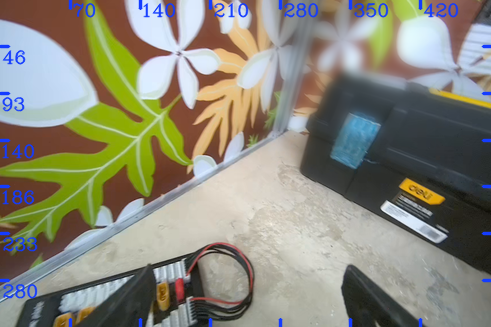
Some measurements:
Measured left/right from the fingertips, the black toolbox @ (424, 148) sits 23.4cm right.
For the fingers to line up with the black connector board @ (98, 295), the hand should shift 13.2cm left.
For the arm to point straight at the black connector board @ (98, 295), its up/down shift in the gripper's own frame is 7.9cm down.
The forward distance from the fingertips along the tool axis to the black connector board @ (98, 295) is 3.9cm.
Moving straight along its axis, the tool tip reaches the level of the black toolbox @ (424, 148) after 17.9cm.
